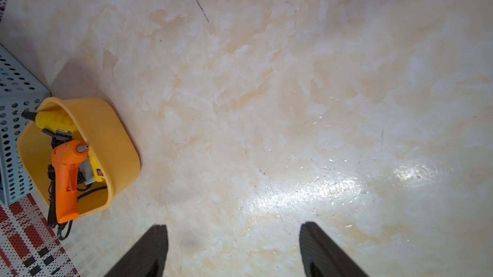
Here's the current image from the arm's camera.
If the hand keeps moving straight where it points, how far until the fingertips are level with the orange glue gun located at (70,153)? No need to be exact. roughly 7 inches
Is the orange glue gun to your left, gripper-wise? Return a boolean. true
